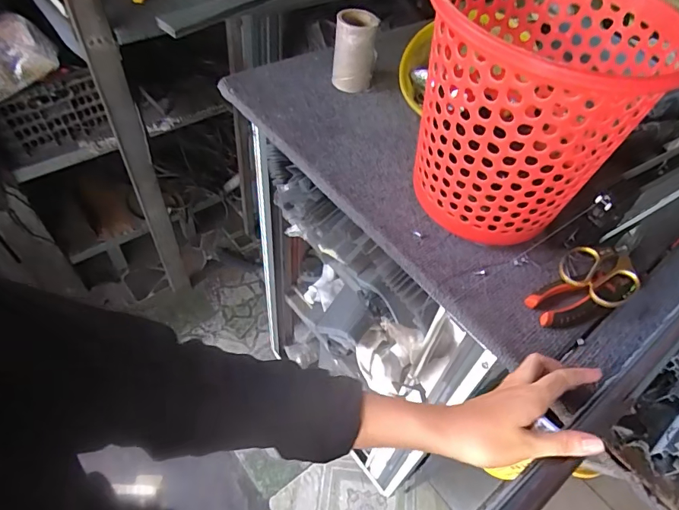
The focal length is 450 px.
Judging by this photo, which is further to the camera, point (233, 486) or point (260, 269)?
point (260, 269)

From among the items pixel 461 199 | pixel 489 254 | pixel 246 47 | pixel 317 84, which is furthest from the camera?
pixel 246 47

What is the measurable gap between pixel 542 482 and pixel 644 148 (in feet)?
1.720

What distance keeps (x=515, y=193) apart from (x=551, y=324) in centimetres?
14.9

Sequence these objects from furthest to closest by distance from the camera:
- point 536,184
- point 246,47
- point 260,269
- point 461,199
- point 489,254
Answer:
point 260,269 > point 246,47 > point 489,254 > point 461,199 > point 536,184

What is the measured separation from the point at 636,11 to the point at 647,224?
28.3cm

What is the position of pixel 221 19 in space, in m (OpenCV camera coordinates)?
(-0.253, -0.510, 1.014)

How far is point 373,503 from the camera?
129.3cm

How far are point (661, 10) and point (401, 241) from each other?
35.1 cm

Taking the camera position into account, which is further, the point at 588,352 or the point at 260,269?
the point at 260,269

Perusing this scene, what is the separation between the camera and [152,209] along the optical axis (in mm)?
1290

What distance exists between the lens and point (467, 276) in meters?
0.517

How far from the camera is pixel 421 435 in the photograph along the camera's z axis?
34.8cm

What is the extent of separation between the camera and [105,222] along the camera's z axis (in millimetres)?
1436

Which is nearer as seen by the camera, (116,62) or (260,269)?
(116,62)

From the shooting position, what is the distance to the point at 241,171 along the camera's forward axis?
1.569 m

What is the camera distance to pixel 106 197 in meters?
1.396

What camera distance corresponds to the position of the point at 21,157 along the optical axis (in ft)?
3.675

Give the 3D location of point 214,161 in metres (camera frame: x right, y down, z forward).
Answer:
(-0.449, -0.336, 1.682)

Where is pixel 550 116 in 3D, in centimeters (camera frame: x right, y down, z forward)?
(17.8, -11.6, 37.3)

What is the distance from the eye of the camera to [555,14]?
1.694 feet

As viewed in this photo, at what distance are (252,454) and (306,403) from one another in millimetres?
1042

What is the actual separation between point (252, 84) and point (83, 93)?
63.4 centimetres
